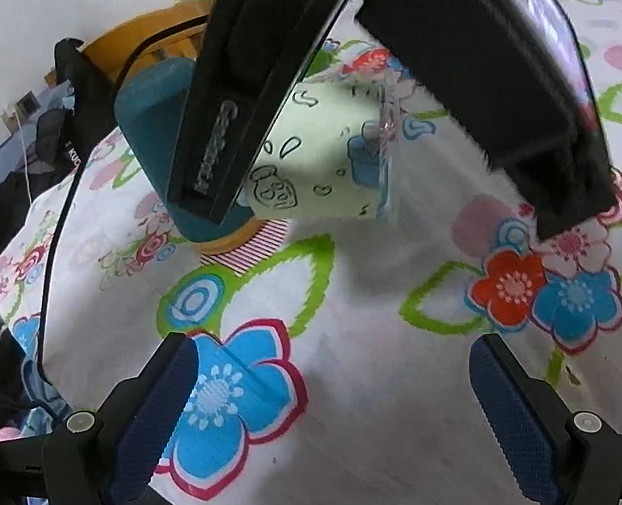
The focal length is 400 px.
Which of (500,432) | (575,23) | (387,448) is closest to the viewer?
(500,432)

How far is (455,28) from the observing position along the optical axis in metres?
0.062

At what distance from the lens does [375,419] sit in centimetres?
14.2

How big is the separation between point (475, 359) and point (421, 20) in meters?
0.096

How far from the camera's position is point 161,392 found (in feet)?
0.304

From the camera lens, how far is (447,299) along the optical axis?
0.164 m

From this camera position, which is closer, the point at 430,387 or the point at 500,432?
the point at 500,432

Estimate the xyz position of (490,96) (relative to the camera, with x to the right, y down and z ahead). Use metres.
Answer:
(0.036, -0.031, 0.072)

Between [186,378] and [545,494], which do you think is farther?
[186,378]

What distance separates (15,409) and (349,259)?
2.684 ft

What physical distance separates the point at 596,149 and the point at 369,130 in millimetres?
94

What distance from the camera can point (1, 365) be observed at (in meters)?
0.687

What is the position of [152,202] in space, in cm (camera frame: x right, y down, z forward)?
(-13.9, -4.3, 33.3)

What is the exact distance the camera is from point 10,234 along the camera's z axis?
1034mm

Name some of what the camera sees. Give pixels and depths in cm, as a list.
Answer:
- cup (323, 170): 15.8 cm
- cloth (402, 374): 15.0 cm

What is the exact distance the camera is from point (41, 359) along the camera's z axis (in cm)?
24.7

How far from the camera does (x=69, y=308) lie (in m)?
0.276

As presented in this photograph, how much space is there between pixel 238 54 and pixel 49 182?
4.204 feet
